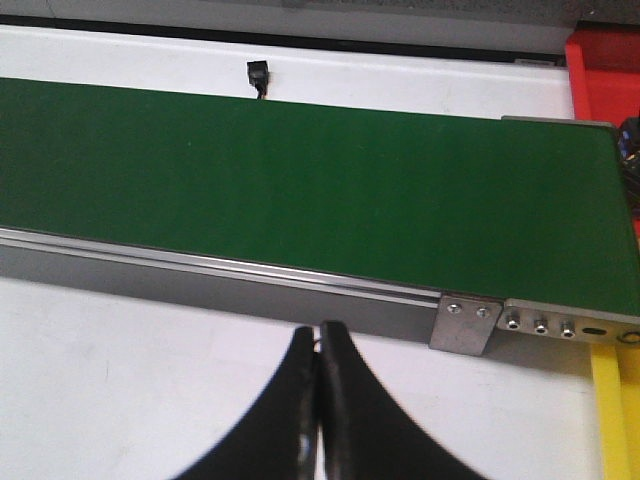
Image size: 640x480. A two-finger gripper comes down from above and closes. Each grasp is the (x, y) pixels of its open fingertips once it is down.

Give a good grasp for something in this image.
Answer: [[238, 81], [278, 78]]

